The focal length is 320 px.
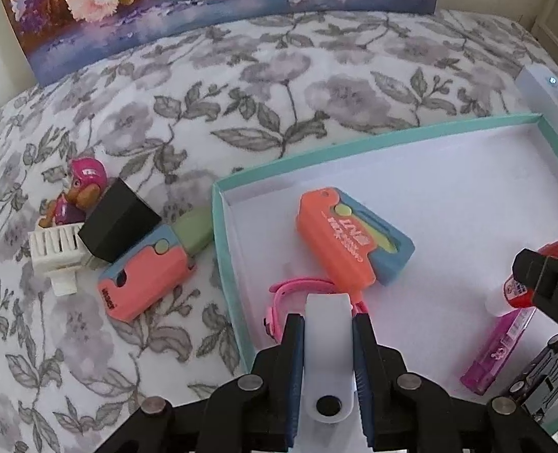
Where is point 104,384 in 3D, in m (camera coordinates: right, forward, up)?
(-0.133, 0.184, -0.111)

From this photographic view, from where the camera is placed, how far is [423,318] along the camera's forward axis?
0.578ft

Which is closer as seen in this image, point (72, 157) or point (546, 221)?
point (546, 221)

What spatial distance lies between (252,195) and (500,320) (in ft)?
0.64

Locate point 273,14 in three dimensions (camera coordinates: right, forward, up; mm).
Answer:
(-17, 334, 271)

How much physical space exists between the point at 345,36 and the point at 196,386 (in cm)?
36.1

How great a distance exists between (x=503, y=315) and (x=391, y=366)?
0.14 meters

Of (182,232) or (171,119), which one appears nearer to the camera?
(182,232)

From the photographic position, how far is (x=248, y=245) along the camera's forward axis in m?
0.21

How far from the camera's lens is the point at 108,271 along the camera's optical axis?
7.77 inches

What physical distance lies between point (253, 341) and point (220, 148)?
15.3 centimetres

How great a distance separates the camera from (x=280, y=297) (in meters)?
0.18

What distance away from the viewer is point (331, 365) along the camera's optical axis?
107 mm

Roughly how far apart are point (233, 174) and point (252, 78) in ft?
0.45

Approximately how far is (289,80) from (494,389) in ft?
1.00

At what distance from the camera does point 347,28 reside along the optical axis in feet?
1.01

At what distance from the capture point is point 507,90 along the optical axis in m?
0.25

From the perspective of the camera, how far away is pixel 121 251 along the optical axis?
0.21 m

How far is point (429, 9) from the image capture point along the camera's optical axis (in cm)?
31.3

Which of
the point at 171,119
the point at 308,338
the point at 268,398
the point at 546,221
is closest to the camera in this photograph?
the point at 268,398

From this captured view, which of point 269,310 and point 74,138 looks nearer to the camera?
point 269,310

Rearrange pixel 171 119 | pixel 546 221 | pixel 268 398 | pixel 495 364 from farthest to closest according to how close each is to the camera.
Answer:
pixel 171 119, pixel 546 221, pixel 495 364, pixel 268 398

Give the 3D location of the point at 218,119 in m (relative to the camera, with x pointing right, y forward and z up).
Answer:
(-0.055, 0.265, 0.095)
